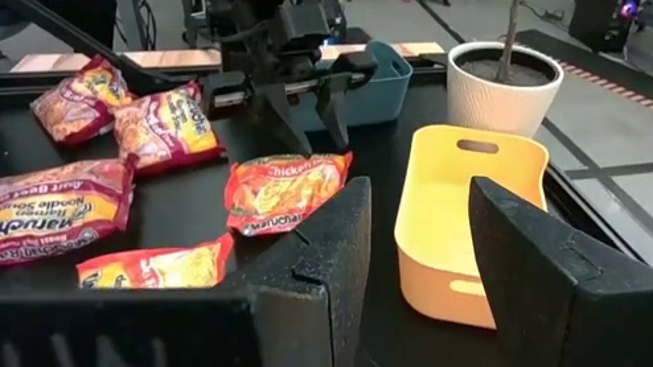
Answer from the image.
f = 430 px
Prompt: Find the offset of the orange Maruchan noodle packet near (157, 268) from the fingertip point, expressed in the gripper frame. Answer in centimetres. Just the number. Use signs: + is right and up and forward.
Response: -19.3, -16.6, 18.1

Prompt: Say whether the arm needs to shift left or right to align with the orange bin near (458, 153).
Response: right

Prompt: With 10 cm more along my pointing direction, would I still be short of the orange bin?
Response: yes

